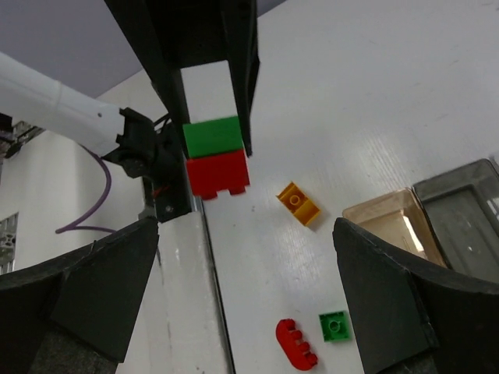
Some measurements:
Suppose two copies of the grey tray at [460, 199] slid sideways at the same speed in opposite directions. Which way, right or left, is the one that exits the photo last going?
left
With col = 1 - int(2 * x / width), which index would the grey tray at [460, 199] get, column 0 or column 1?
column 0
